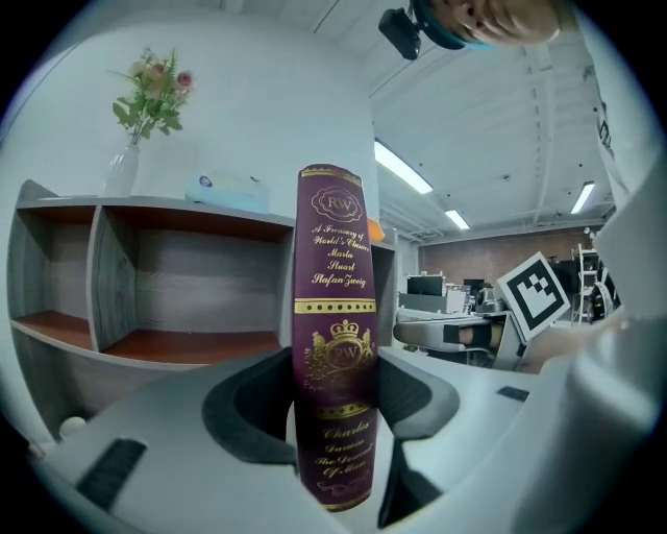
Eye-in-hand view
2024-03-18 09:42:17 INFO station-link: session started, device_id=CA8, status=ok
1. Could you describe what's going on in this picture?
A wide, fisheye view shows a gripper with dark fingertips around a purple item with gold lettering. Behind it are a grey and brown shelf unit topped with a vase of flowers, and an office-like room with desks, ceiling lights and a black and white marker board. Part of a person's face is visible at the top, wearing something dark and blue on the head.
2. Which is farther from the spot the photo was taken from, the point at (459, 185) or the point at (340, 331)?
The point at (459, 185)
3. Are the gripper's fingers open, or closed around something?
Closed around something
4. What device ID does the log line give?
CA8
